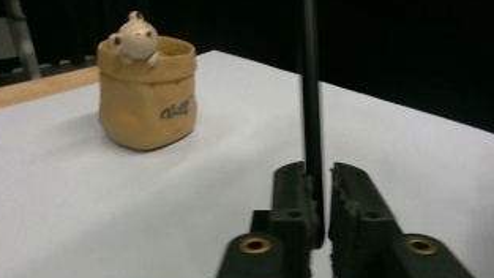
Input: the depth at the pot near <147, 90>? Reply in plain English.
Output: The pot near <147, 90> is at a depth of 26.6cm.
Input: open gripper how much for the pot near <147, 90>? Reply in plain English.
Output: The real-world width of the pot near <147, 90> is close to 7.4cm.
